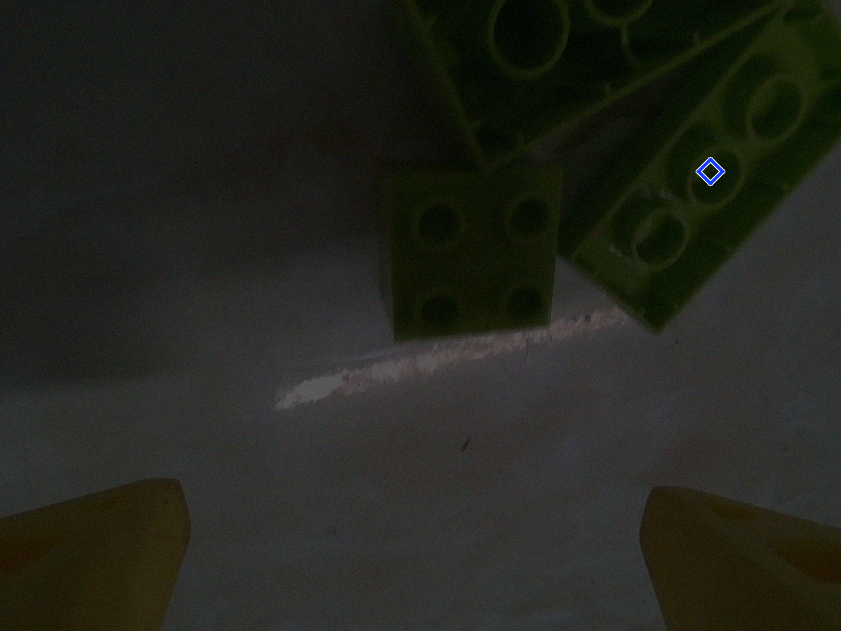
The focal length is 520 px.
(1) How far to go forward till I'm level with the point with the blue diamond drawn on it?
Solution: around 4.1 centimeters
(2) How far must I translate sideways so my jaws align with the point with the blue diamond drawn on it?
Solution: 6.1 centimeters to the right
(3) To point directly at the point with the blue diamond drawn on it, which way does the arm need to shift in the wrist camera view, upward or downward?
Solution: up
